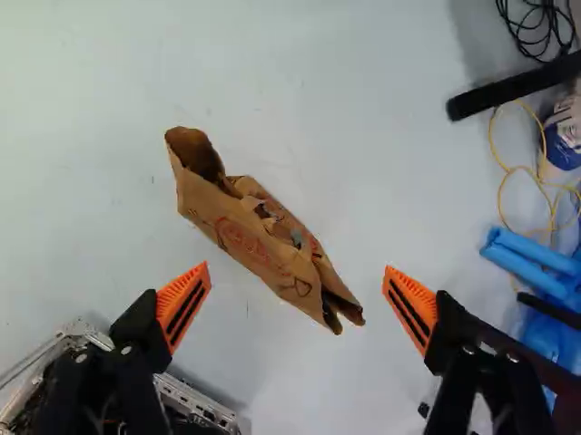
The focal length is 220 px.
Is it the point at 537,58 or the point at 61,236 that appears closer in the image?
the point at 61,236

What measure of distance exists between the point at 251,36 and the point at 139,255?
631 mm

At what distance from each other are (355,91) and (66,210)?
2.656 feet

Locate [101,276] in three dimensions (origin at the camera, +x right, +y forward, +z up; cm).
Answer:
(-51.3, 56.1, -13.1)

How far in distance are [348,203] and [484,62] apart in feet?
2.030

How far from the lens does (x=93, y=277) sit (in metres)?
0.558

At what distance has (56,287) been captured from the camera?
21.46 inches

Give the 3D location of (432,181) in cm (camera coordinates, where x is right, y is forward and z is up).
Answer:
(42.4, 68.3, 14.2)

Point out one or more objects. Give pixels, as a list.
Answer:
- open-topped bag (259,234)

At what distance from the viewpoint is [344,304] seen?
0.329 m

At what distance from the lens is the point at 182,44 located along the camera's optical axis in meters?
0.518

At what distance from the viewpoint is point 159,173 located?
55.2 centimetres

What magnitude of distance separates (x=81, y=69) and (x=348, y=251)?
32.31 inches

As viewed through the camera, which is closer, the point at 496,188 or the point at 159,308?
the point at 159,308

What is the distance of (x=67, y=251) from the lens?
540 millimetres

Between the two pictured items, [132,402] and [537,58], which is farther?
[537,58]

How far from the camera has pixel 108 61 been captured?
49.8 centimetres

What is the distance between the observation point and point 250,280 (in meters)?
0.632
